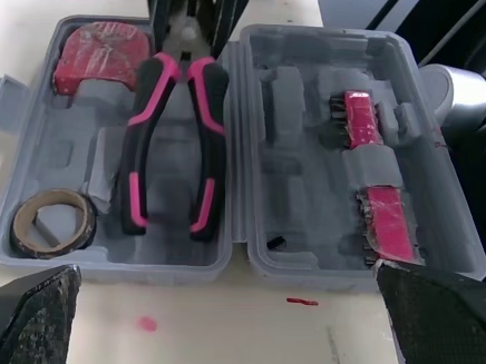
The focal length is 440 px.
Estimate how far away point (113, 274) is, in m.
0.22
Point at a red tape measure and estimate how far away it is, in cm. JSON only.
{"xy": [98, 58], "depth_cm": 28.3}
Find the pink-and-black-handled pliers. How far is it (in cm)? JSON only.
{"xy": [145, 135], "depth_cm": 22.5}
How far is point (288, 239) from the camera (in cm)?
22.9
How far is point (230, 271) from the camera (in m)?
0.23
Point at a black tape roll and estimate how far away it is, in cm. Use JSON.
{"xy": [25, 225], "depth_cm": 22.7}
